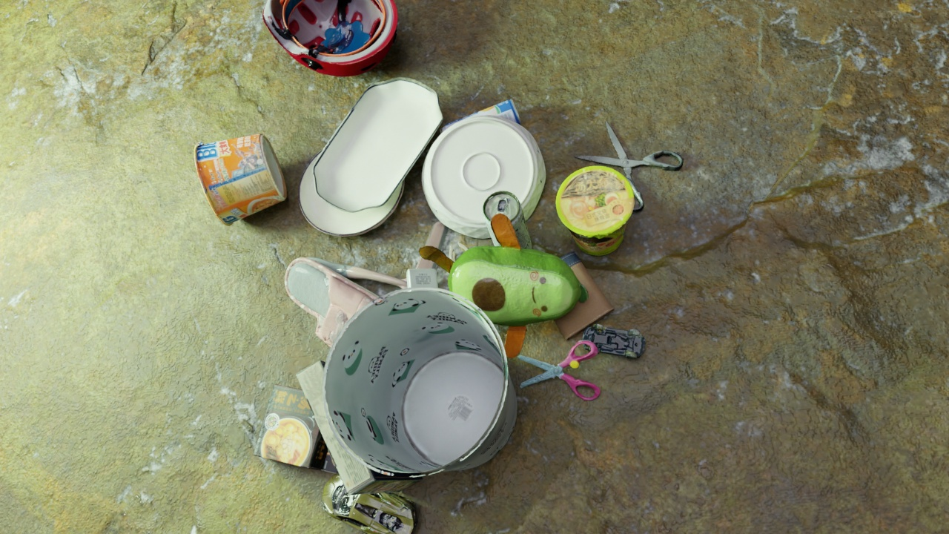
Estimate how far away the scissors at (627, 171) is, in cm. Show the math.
Edge pixels: (577, 155), (639, 210)
Actual size across the line of sight ≈ 13.4 cm
Apparent size = sqrt((639 - 577)^2 + (210 - 155)^2) = 83 px
Focal length ≈ 680 px
Distance from the camera = focal length * actual size / apparent size = 680 * 13.4 / 83 = 109.8 cm
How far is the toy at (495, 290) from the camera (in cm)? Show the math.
Edge pixels: (422, 246), (516, 356)
Actual size across the line of sight ≈ 21.1 cm
Apparent size = sqrt((516 - 422)^2 + (356 - 246)^2) = 145 px
Distance from the camera = focal length * actual size / apparent size = 680 * 21.1 / 145 = 99.0 cm
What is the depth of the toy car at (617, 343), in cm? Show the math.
Edge pixels: (582, 336), (645, 345)
Actual size across the line of sight ≈ 9.4 cm
Apparent size = sqrt((645 - 582)^2 + (345 - 336)^2) = 64 px
Distance from the camera = focal length * actual size / apparent size = 680 * 9.4 / 64 = 99.9 cm
